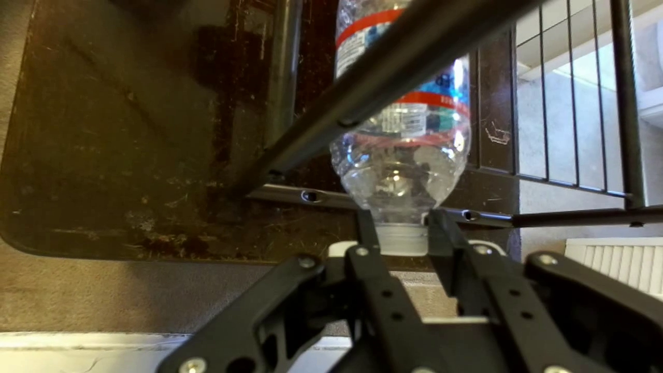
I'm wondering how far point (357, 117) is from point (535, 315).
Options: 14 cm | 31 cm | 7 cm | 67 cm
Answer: 7 cm
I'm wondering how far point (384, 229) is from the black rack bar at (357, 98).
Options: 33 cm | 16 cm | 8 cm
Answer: 8 cm
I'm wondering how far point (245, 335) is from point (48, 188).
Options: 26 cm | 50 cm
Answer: 26 cm
